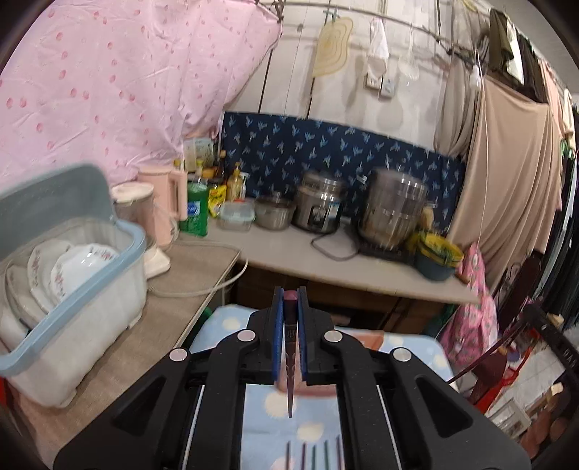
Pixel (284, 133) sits 111.6 cm from the camera.
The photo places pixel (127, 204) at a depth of 42.1 cm.
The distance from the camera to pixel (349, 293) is 85.3 cm.
